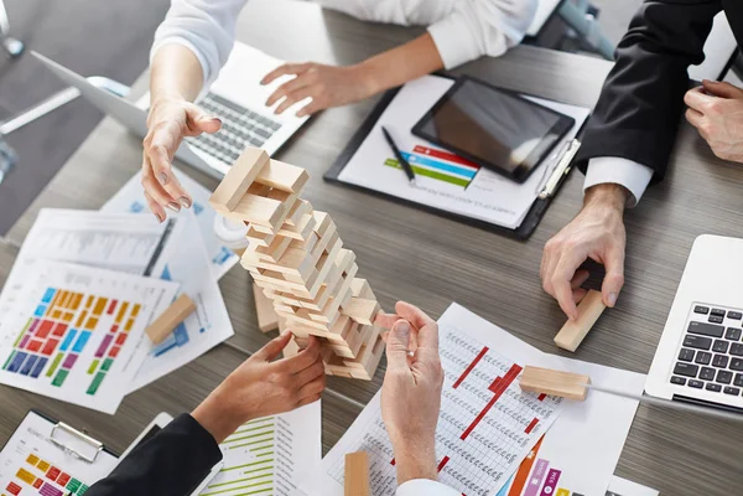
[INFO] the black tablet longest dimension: 0.2 meters
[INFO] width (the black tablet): 0.1 meters
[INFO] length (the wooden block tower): 0.3 meters
